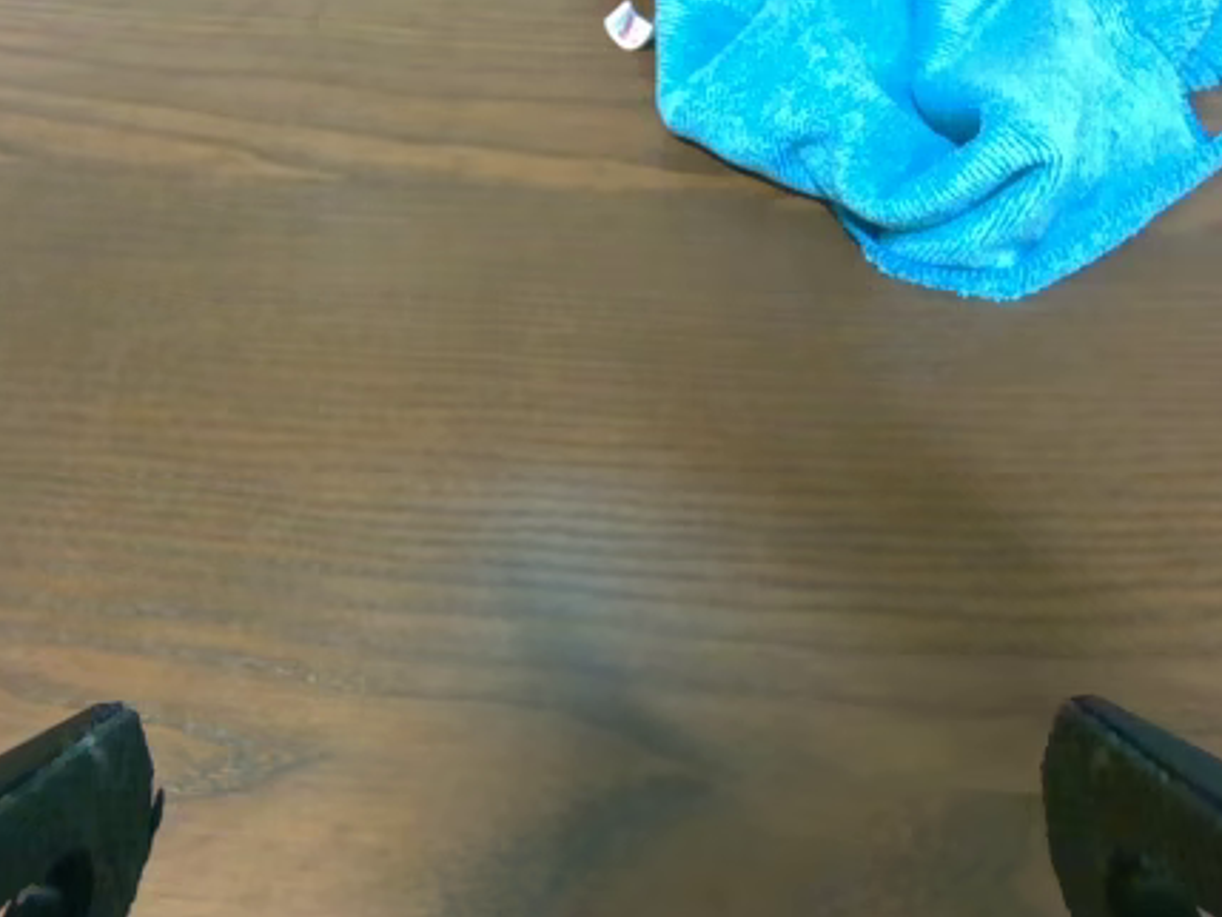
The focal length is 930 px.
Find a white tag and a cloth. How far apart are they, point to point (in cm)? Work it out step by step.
White tag: pixel (628, 27), depth ≈ 34.6 cm
Cloth: pixel (949, 78), depth ≈ 26.4 cm
Gap in the image plane ≈ 10.2 cm
Depth gap = 34.6 - 26.4 = 8.2 cm
Distance = √(gap in the image plane² + depth gap²) = √(10.2² + 8.2²) = 13.1 cm
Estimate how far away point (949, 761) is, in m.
0.198
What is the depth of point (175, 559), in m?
0.216
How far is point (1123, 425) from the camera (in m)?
0.252
